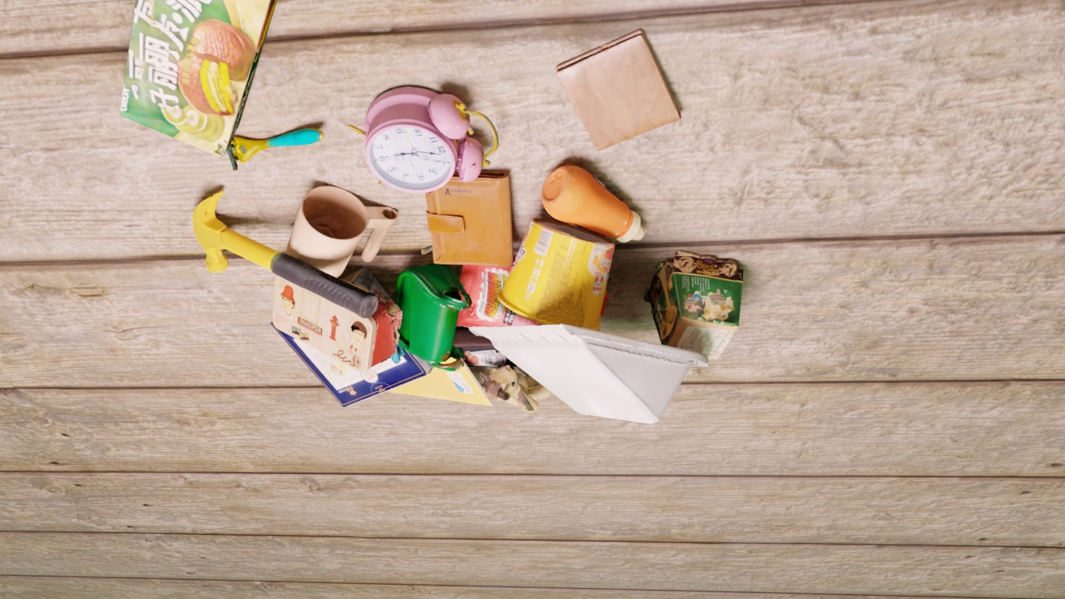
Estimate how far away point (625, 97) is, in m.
0.81
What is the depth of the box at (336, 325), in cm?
103.2
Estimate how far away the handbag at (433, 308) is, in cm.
104.3
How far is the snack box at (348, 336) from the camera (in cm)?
113.9
